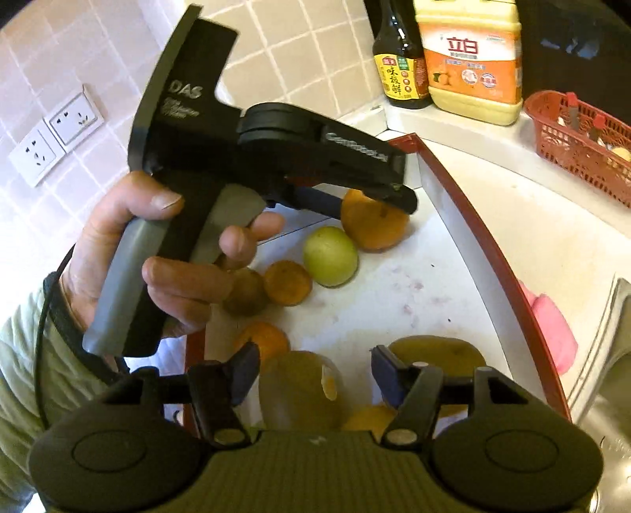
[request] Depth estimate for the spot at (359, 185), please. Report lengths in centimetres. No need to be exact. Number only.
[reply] 16
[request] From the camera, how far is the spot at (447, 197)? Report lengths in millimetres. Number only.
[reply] 210
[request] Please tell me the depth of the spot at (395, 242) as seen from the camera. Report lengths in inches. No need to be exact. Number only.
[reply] 10
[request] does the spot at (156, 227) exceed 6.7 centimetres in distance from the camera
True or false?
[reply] true
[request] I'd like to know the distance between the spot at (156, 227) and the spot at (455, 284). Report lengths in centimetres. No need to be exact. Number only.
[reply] 21
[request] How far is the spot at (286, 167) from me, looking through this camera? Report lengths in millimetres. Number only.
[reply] 141
